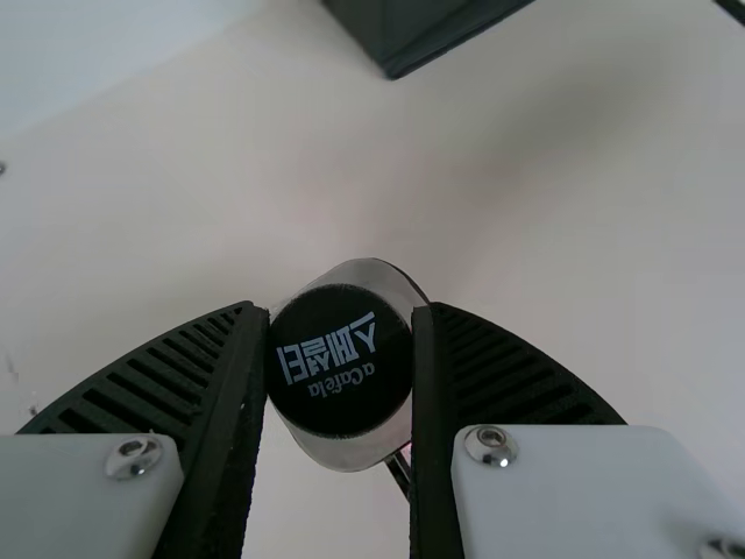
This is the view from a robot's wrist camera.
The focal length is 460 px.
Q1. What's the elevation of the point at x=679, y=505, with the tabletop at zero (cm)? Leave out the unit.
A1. 24.8

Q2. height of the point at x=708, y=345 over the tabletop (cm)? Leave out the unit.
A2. 0.0

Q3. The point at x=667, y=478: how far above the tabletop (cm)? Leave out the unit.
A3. 24.5

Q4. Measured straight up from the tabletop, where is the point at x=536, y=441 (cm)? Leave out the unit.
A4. 24.1

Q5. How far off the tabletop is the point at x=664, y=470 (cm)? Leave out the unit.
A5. 24.4

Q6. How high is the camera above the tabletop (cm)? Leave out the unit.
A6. 31.6

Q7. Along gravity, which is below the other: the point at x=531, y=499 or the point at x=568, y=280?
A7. point at x=568, y=280

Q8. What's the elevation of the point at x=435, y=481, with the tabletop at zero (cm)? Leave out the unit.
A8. 23.8

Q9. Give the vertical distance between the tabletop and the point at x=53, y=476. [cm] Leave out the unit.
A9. 25.0

